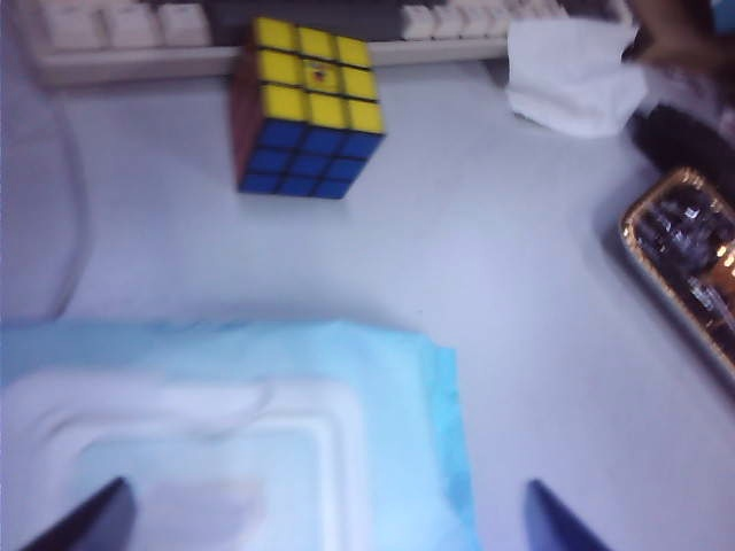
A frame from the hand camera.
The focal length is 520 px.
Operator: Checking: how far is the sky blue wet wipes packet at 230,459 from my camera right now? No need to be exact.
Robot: about 162mm
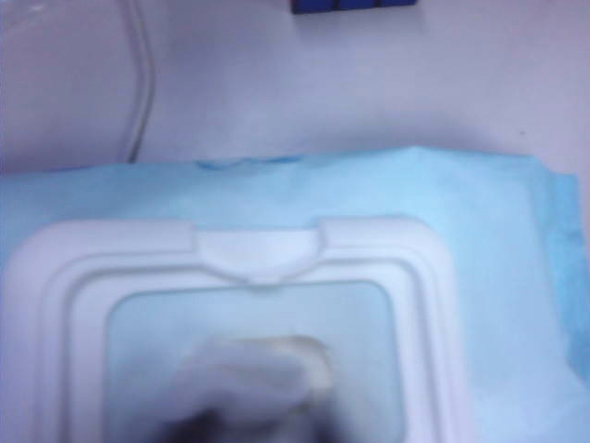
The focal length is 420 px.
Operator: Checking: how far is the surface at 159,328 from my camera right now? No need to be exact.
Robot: about 102mm
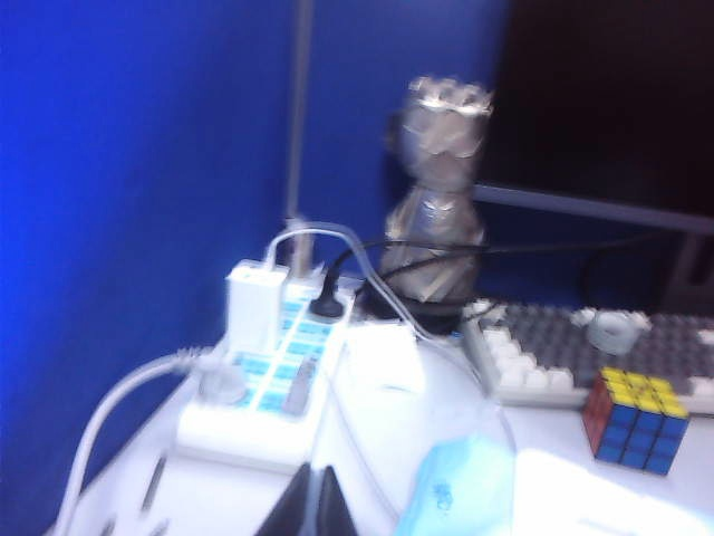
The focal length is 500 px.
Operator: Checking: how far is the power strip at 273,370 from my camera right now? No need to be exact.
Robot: about 422mm
